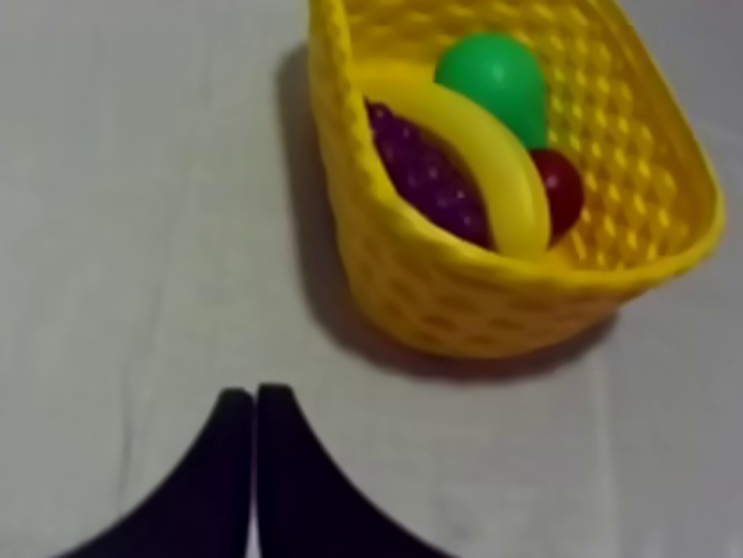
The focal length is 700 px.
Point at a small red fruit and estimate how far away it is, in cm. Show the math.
Pixel: (560, 188)
Edges: (552, 149), (570, 227)
Apparent size = √((570 − 552)² + (227 − 149)²) = 80 px
Real size ≈ 4.1 cm
Distance from the camera = focal length × real size / apparent size = 700 × 4.1 / 80 = 35.9 cm
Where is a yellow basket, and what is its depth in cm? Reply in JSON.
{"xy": [452, 278], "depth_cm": 23.4}
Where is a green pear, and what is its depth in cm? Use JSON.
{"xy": [493, 78], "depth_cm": 34.9}
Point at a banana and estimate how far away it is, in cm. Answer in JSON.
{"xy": [488, 153], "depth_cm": 31.6}
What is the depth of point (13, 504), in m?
0.241
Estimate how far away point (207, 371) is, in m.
0.287
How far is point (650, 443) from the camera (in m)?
0.307
